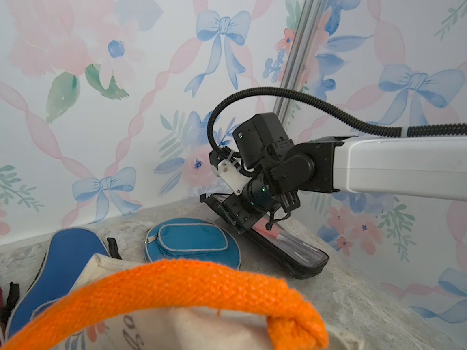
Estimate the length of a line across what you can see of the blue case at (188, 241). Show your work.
Physical size ≈ 18.8 cm
Opposite edges: (146, 238), (237, 245)
Apparent size = √((237 - 146)² + (245 - 238)²) = 91 px
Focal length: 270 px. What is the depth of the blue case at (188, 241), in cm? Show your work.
Distance = focal length · physical size / apparent size = 270 · 18.8 / 91 = 55.8 cm
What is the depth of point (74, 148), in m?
0.528
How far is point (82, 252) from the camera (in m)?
0.497
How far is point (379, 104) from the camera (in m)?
0.602
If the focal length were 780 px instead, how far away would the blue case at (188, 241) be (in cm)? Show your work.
Distance = focal length · physical size / apparent size = 780 · 18.8 / 91 = 161.1 cm
